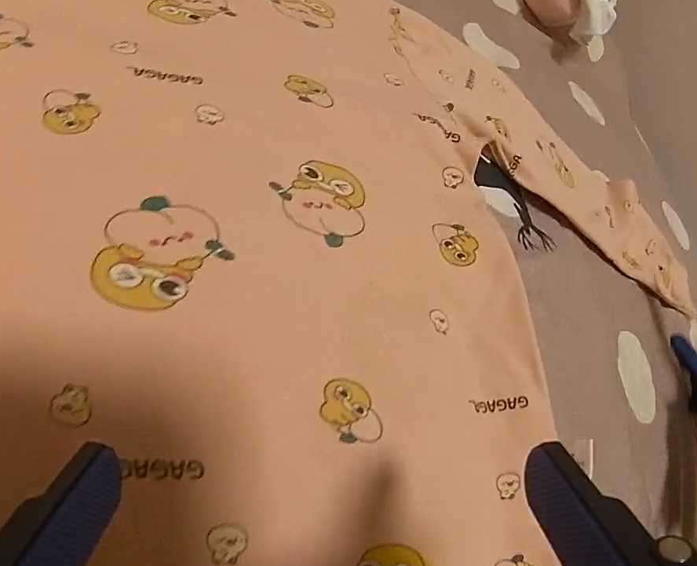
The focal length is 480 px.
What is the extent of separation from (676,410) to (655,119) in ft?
3.047

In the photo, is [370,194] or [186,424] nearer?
[186,424]

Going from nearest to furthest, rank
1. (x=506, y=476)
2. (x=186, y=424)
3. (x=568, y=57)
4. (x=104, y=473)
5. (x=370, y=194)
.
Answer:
1. (x=104, y=473)
2. (x=186, y=424)
3. (x=506, y=476)
4. (x=370, y=194)
5. (x=568, y=57)

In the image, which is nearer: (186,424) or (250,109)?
(186,424)

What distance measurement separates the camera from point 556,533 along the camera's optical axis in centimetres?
8.7

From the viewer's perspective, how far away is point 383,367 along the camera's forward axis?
0.180m

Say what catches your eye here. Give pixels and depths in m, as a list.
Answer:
- peach long-sleeved shirt (140, 235): 0.151 m

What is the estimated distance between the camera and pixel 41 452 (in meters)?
0.105

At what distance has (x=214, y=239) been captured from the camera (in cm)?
16.5

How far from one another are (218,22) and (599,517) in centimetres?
26.1

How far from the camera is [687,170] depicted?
0.876m

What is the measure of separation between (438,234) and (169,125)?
13.3 cm

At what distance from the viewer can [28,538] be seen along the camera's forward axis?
6.2 cm

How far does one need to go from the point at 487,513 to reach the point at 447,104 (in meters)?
0.236

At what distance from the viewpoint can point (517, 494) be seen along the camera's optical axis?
0.190m

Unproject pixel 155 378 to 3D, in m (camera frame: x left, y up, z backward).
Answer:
(0.057, -0.028, -0.133)

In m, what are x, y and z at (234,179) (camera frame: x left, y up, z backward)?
(0.044, 0.041, -0.182)

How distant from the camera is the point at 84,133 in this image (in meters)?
0.157
